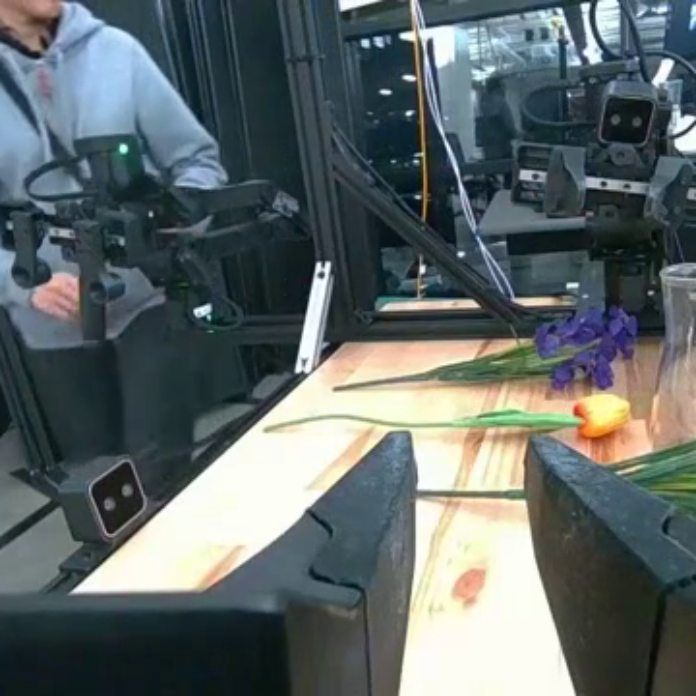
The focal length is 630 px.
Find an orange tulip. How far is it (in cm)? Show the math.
Location: (604, 408)
Endpoints: (579, 416), (629, 416)
Size in pixels = 629 - 579 = 50 px
Physical size: about 4.0 cm
Depth = focal length * physical size / size in pixels = 630 * 4.0 / 50 = 50.4 cm
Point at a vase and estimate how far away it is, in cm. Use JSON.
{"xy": [693, 374], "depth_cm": 47.3}
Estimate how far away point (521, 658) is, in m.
0.293
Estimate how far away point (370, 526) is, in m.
0.071
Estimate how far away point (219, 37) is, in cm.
253.5
